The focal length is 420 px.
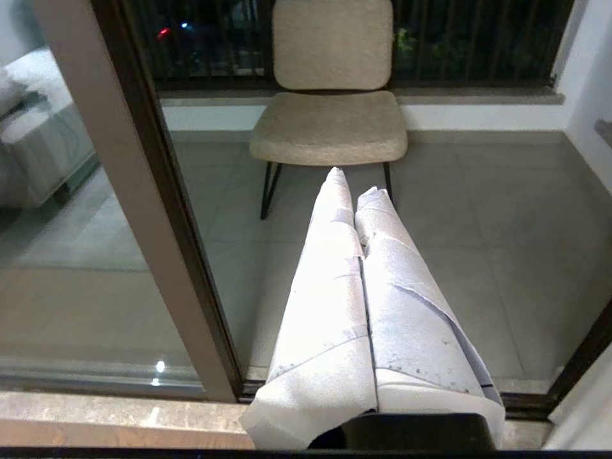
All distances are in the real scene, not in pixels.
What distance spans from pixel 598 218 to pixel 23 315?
2075mm

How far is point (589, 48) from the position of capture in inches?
73.16

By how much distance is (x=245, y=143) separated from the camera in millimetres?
2343

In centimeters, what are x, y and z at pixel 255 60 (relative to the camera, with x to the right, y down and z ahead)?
(-26.2, -89.0, 221.5)

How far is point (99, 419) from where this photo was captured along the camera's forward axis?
1196 millimetres

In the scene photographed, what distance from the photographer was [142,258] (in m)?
0.83

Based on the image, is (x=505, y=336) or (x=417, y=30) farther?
(x=417, y=30)

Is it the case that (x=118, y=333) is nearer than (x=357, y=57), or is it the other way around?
(x=118, y=333)

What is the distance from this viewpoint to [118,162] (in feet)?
2.10

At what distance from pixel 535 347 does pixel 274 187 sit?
131.4 cm

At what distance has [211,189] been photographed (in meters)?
2.08

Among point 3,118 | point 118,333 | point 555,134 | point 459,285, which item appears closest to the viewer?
point 3,118

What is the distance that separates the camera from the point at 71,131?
0.65m

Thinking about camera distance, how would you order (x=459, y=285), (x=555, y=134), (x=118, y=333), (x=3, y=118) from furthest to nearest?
(x=555, y=134), (x=459, y=285), (x=118, y=333), (x=3, y=118)

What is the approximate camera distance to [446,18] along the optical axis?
194.9 centimetres

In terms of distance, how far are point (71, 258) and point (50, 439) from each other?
634 mm

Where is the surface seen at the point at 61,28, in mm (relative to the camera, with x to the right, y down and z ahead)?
(-299, -247, 517)

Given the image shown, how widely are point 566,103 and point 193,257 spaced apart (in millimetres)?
2068

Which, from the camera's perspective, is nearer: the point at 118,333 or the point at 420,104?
the point at 118,333

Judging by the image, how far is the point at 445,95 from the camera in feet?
6.79

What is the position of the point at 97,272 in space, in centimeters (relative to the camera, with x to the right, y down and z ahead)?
(-44.1, 9.3, 88.8)

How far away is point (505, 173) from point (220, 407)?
64.94 inches

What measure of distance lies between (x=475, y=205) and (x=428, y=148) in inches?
19.18
